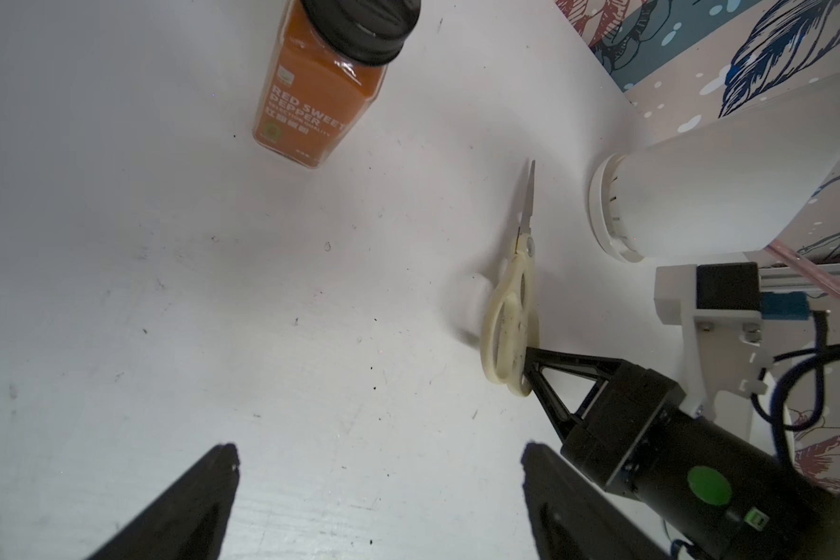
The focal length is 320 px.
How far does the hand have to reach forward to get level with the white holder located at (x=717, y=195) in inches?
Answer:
Looking down the gripper's axis, the fingertips are behind the white holder located at (x=717, y=195) by 8.1 inches.
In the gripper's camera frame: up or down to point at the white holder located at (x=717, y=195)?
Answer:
In this camera frame, the fingers aim at the white holder located at (x=717, y=195) once they move up.
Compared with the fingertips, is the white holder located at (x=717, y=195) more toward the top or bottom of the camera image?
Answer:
The white holder located at (x=717, y=195) is nearer the top of the camera image than the fingertips.
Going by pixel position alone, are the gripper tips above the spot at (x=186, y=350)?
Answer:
No.
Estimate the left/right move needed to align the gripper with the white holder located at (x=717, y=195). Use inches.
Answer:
The sideways correction needed to align the end effector with the white holder located at (x=717, y=195) is 11.2 inches to the right.
